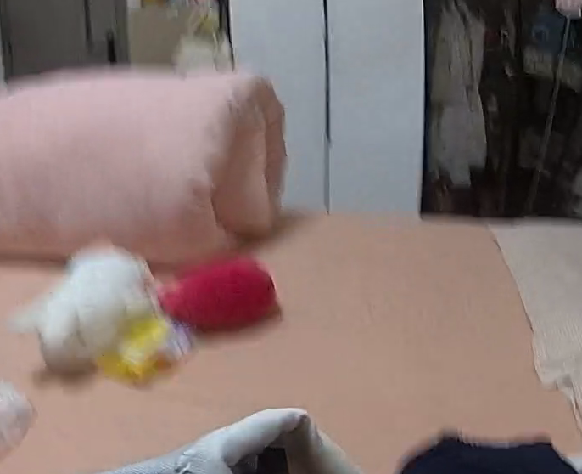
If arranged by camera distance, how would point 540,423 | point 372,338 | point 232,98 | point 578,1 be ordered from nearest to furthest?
point 540,423
point 372,338
point 232,98
point 578,1

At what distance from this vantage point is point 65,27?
2.893 meters

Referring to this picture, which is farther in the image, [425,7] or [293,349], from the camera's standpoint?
[425,7]

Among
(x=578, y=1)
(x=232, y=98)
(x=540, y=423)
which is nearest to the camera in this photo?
(x=540, y=423)

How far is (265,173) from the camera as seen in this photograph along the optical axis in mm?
1282

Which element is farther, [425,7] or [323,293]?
[425,7]

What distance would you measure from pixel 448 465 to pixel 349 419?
0.209m

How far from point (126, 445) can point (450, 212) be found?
201.3cm

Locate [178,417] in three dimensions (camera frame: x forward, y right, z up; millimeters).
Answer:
(648, -147, -235)

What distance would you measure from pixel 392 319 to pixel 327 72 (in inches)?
61.78

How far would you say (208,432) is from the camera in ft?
2.053

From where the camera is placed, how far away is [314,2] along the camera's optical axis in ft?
7.015

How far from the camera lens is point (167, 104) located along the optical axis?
3.623ft

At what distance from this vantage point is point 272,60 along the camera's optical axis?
2.251 metres

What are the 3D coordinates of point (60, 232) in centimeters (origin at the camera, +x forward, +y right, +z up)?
(108.5, -50.6, 2.3)

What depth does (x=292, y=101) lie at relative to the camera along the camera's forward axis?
2291 mm

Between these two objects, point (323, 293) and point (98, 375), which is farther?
point (323, 293)

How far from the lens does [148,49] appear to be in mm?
2527

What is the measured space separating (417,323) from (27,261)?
933 millimetres

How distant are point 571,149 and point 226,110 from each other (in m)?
1.758

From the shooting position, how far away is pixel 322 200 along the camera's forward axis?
7.859ft

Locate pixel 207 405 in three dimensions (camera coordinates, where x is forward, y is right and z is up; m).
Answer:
(0.677, -0.112, -0.227)

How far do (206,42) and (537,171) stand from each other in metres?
1.611
